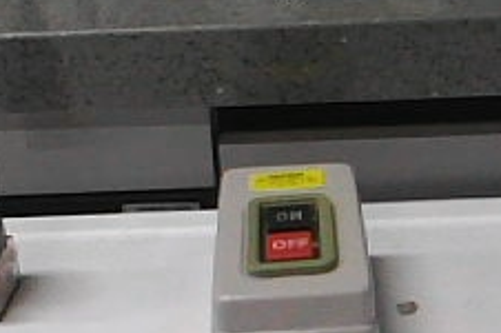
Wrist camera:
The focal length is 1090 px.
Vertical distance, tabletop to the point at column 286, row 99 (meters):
0.06
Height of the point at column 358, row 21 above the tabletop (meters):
0.09
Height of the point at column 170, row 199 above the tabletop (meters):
0.00
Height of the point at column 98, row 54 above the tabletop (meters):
0.09
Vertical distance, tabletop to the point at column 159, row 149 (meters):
0.03
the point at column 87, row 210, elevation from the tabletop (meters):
0.00
